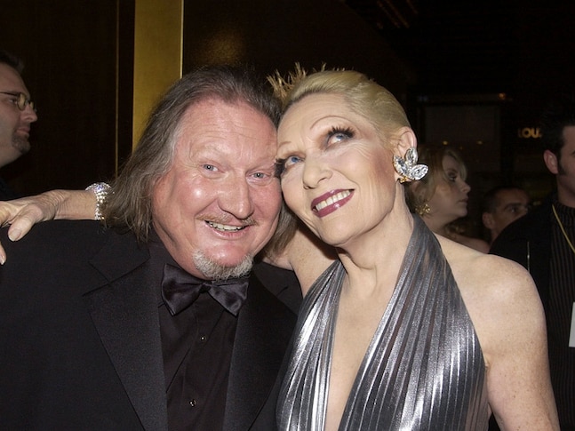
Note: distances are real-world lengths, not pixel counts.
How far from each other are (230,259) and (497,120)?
959 centimetres

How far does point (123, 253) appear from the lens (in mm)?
1932

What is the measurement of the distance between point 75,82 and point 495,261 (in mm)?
2894

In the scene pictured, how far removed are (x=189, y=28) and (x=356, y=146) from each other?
196 centimetres

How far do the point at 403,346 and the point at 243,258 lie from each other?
51cm

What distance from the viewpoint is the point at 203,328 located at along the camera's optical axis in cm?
193

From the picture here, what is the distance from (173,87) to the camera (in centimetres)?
207

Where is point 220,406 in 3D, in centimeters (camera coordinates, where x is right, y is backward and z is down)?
(-17, -181, 49)

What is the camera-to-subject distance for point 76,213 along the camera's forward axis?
6.87ft

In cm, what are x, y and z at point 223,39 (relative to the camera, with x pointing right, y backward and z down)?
(-33, -369, -92)

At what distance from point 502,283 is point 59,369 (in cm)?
107

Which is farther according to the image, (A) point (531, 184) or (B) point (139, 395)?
(A) point (531, 184)

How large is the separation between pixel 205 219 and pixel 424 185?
215 centimetres

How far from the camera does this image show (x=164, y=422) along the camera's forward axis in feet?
5.47

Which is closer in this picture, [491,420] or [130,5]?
[491,420]

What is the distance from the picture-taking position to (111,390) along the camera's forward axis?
1.72 metres

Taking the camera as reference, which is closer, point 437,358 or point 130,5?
point 437,358

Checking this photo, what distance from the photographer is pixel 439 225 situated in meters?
3.80

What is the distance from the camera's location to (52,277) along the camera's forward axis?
182 cm

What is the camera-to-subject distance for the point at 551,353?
3.36m

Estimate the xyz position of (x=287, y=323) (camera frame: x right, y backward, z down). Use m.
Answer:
(0.00, -2.05, 0.32)

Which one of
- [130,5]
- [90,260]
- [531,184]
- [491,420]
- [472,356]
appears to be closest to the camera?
[472,356]

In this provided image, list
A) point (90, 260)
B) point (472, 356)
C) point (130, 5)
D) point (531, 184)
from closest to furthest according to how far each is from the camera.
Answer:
point (472, 356) < point (90, 260) < point (130, 5) < point (531, 184)
